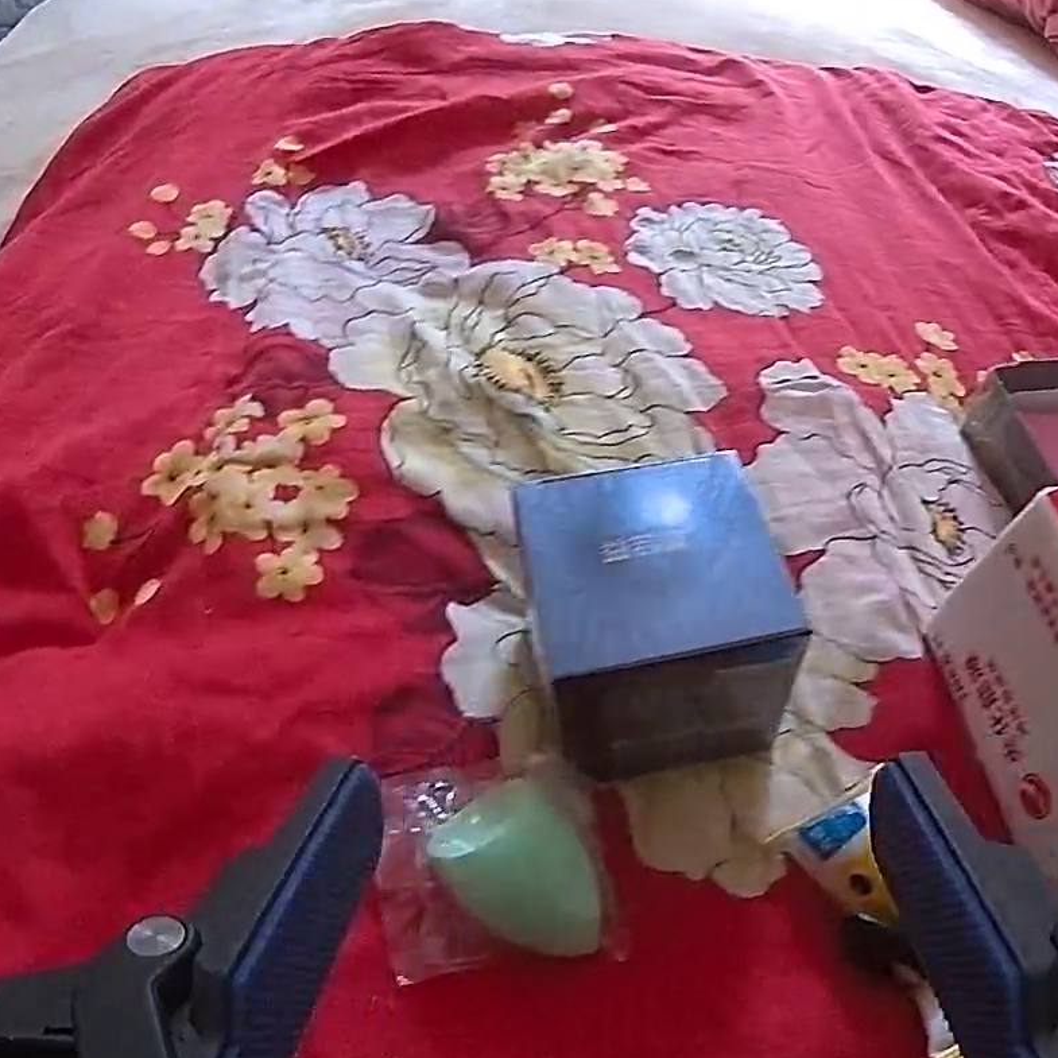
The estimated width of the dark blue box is 75 mm.
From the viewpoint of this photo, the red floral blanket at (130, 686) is 242 mm away.
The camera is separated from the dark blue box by 227 mm.
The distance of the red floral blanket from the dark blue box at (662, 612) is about 182 mm.
